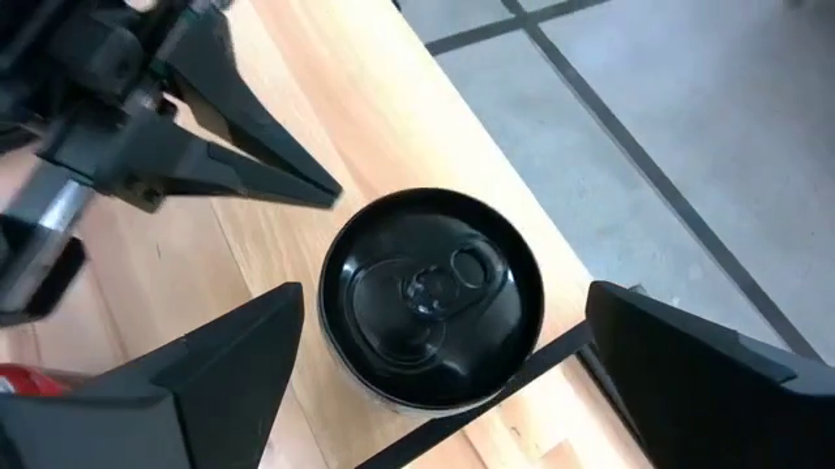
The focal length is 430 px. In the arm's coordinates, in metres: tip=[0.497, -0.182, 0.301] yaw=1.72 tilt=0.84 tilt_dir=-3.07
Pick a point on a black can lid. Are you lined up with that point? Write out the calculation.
Black can lid: at (431, 293)
Spot straight below the gripper: (441, 332)
Offset right in the image: about -0.003 m
Offset up in the image: about 0.013 m
Image right, in the arm's axes = (cos(yaw), sin(yaw)) = (cos(1.72), sin(1.72)) = (-0.149, 0.989)
Image up, in the arm's axes = (-sin(yaw), cos(yaw)) = (-0.989, -0.149)
Move = offset right * image right + offset up * image up = -0.003 * (-0.149, 0.989) + 0.013 * (-0.989, -0.149) = (-0.012, -0.005) m
Goal = tip + move = (0.497, -0.182) + (-0.012, -0.005) = (0.485, -0.187) m
Length of the move = sqrt((-0.012)^2 + (-0.005)^2) = 0.013 m
Lined up (within 0.02 m)? 0.013 < 0.02, so yes
